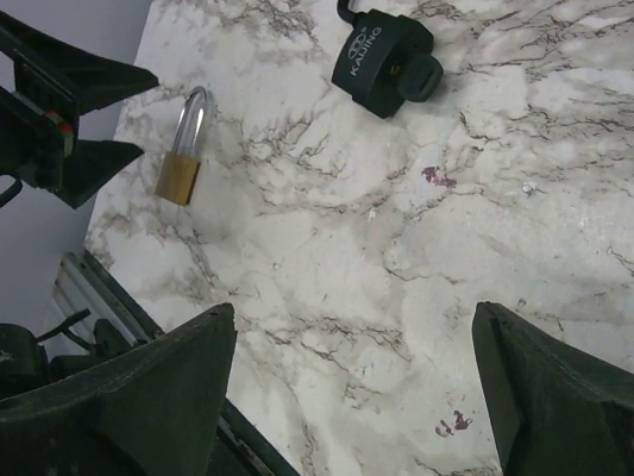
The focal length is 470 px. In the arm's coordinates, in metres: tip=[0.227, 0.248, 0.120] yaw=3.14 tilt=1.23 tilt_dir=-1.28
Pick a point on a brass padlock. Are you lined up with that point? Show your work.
Brass padlock: at (179, 170)
Going straight down, the gripper lands at: (503, 334)
Error right in the picture ≈ -0.304 m
Error up in the picture ≈ 0.174 m
Picture right, in the arm's axes = (cos(yaw), sin(yaw)) = (cos(3.14), sin(3.14)) = (-1.000, 0.002)
Picture up, in the arm's axes = (-sin(yaw), cos(yaw)) = (-0.002, -1.000)
Move = error right × picture right + error up × picture up = -0.304 × (-1.000, 0.002) + 0.174 × (-0.002, -1.000) = (0.304, -0.175) m
Goal = tip + move = (0.227, 0.248) + (0.304, -0.175) = (0.531, 0.073) m
Length of the move = √(0.304² + (-0.175)²) = 0.351 m
Lined up (within 0.02 m)? 0.351 ≥ 0.02, so no
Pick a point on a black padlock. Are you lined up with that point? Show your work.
Black padlock: at (385, 67)
Going straight down, the gripper lands at: (503, 334)
Error right in the picture ≈ -0.041 m
Error up in the picture ≈ 0.152 m
Picture right, in the arm's axes = (cos(yaw), sin(yaw)) = (cos(3.14), sin(3.14)) = (-1.000, 0.002)
Picture up, in the arm's axes = (-sin(yaw), cos(yaw)) = (-0.002, -1.000)
Move = error right × picture right + error up × picture up = -0.041 × (-1.000, 0.002) + 0.152 × (-0.002, -1.000) = (0.041, -0.152) m
Goal = tip + move = (0.227, 0.248) + (0.041, -0.152) = (0.268, 0.096) m
Length of the move = √(0.041² + (-0.152)²) = 0.157 m
Lined up (within 0.02 m)? 0.157 ≥ 0.02, so no
